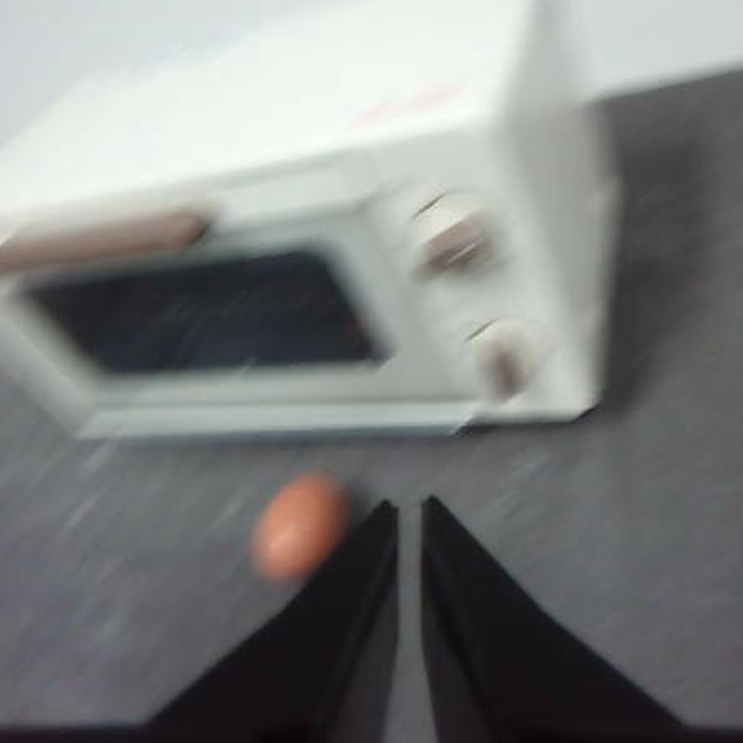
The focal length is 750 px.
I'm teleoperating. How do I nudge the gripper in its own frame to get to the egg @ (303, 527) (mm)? 53 mm to the left, 159 mm down and 224 mm forward.
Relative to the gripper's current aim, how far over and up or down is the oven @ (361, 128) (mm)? 19 mm to the left and 42 mm up.
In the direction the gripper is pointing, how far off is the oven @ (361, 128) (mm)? ~220 mm.
